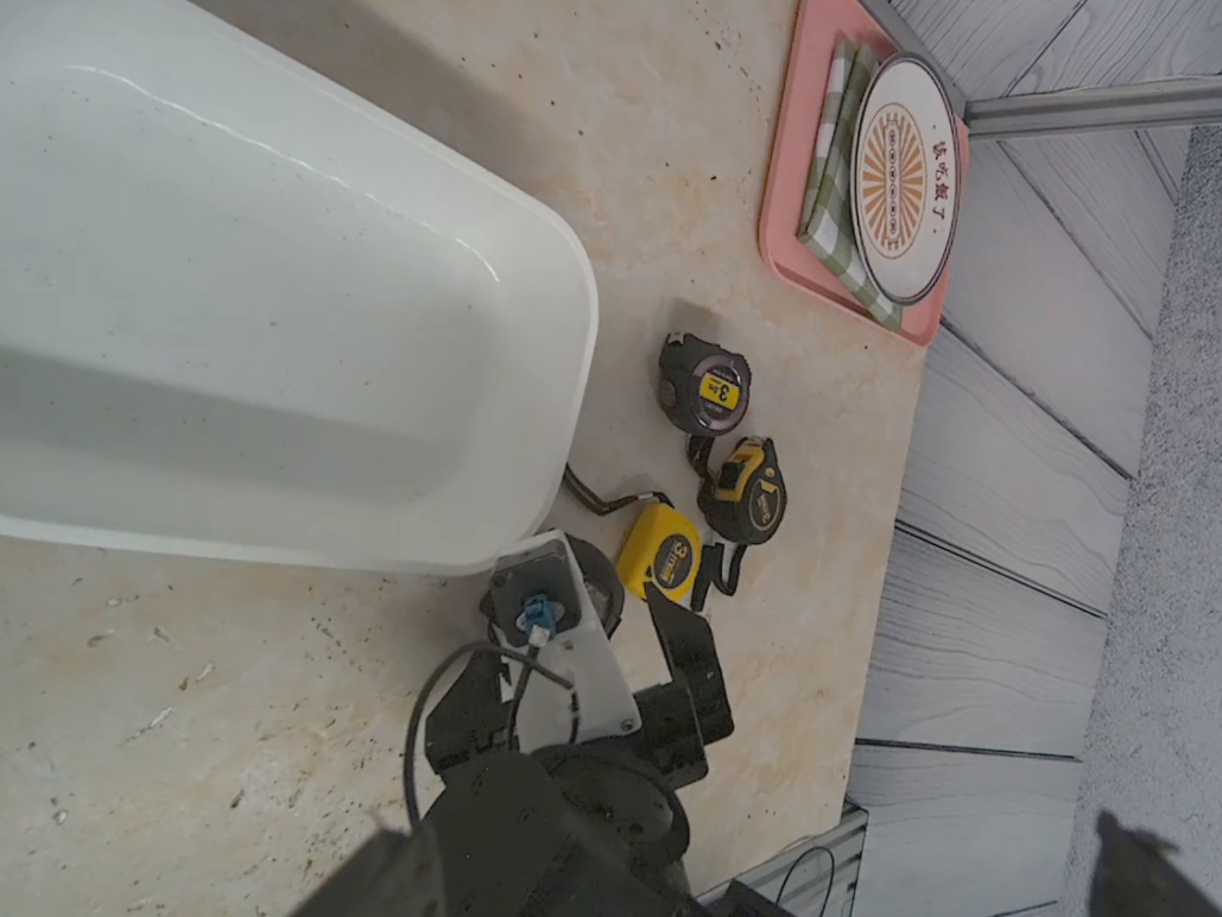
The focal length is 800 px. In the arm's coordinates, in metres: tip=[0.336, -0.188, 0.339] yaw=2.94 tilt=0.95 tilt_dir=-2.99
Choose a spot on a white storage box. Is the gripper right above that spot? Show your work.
White storage box: at (181, 289)
Going straight down, the gripper lands at: (32, 454)
Error right in the picture: about 0.054 m
Error up in the picture: about 0.052 m
Picture right, in the arm's axes = (cos(yaw), sin(yaw)) = (cos(2.94), sin(2.94)) = (-0.980, 0.200)
Picture up, in the arm's axes = (-sin(yaw), cos(yaw)) = (-0.200, -0.980)
Move = error right * picture right + error up * picture up = 0.054 * (-0.980, 0.200) + 0.052 * (-0.200, -0.980) = (-0.063, -0.040) m
Goal = tip + move = (0.336, -0.188) + (-0.063, -0.040) = (0.273, -0.228) m
Distance to move = sqrt((-0.063)^2 + (-0.040)^2) = 0.075 m
Lined up (within 0.02 m)? 0.075 >= 0.02, so no
